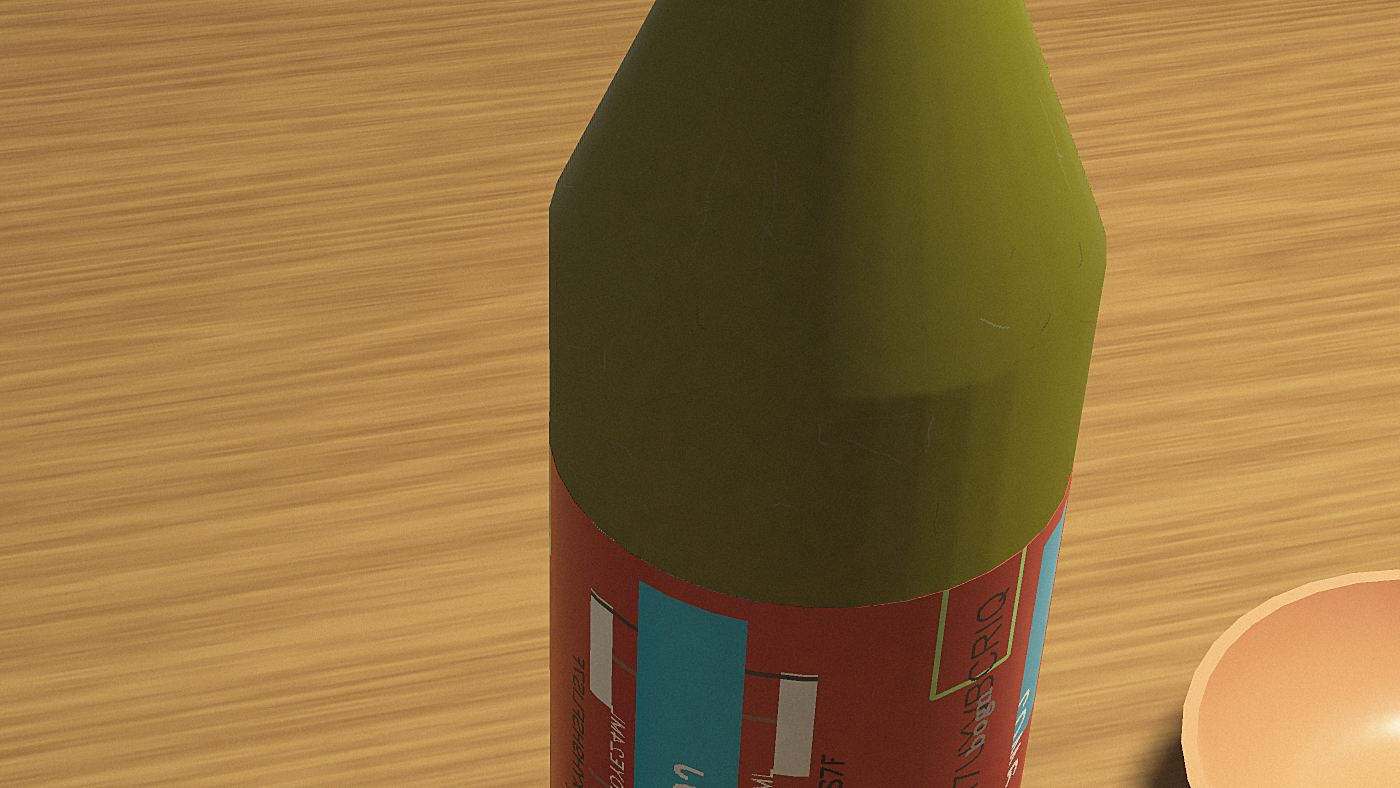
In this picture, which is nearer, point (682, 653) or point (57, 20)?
point (682, 653)

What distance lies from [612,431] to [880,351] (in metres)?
0.041

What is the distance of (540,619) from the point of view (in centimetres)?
55.1

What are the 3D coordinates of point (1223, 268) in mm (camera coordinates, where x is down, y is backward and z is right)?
(-33, -662, 136)

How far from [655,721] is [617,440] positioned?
0.048m

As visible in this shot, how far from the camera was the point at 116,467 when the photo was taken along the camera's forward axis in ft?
1.921

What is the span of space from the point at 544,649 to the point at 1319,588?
6.41 inches

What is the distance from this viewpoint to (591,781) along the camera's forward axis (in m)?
0.384

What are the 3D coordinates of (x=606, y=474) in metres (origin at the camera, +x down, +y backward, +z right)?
(0.011, -0.343, -0.013)

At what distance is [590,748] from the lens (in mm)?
380

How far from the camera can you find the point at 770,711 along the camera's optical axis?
0.353 metres

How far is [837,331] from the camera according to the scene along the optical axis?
31.5cm

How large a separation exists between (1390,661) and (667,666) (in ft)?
0.758

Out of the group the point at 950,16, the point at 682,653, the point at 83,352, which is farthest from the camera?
the point at 83,352

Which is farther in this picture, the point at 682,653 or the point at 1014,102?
the point at 682,653

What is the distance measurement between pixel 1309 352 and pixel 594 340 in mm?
345

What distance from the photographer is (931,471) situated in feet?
1.076

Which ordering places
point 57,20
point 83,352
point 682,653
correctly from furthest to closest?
point 57,20, point 83,352, point 682,653

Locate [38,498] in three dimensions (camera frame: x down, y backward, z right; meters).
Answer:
(0.024, -0.576, -0.150)

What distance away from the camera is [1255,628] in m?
0.518

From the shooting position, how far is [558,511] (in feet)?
1.193

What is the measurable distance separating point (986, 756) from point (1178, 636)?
189 millimetres

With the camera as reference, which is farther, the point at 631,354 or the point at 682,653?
the point at 682,653
